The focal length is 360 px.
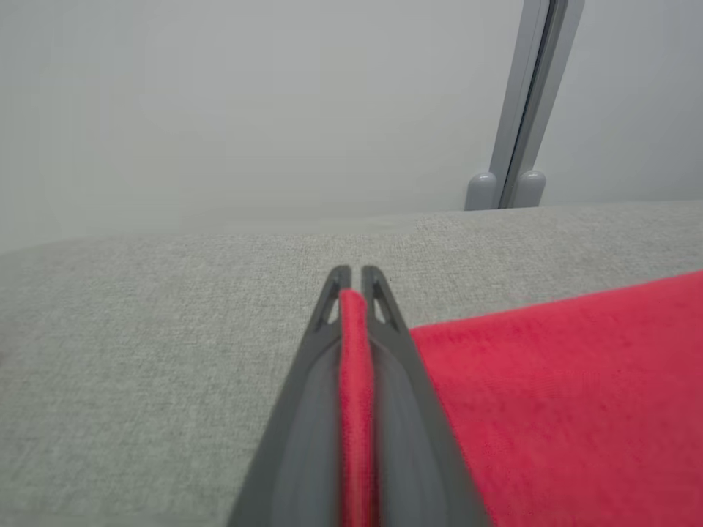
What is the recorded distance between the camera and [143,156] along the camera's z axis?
0.485m

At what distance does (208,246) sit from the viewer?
24.1 cm

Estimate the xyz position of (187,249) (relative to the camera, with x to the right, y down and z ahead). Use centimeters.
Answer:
(-10.9, -1.0, 24.0)

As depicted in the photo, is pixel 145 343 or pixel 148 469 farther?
pixel 145 343

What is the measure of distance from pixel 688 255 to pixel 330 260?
223 mm

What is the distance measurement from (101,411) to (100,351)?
0.035 metres

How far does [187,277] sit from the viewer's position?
8.42 inches

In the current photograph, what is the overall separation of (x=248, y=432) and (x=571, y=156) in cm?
52.1

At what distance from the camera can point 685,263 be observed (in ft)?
0.658

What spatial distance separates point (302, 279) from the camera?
0.204m

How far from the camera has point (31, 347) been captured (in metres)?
0.179

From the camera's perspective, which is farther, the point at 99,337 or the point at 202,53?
the point at 202,53

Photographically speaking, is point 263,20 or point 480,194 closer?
point 263,20

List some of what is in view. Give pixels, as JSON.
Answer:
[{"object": "red hem", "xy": [353, 352]}]

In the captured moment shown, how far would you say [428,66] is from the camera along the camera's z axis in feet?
1.299

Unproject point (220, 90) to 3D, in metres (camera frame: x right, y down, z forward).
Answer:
(-0.157, -0.207, 0.423)

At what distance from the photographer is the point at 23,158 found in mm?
492

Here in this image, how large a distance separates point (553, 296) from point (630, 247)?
8.3 centimetres
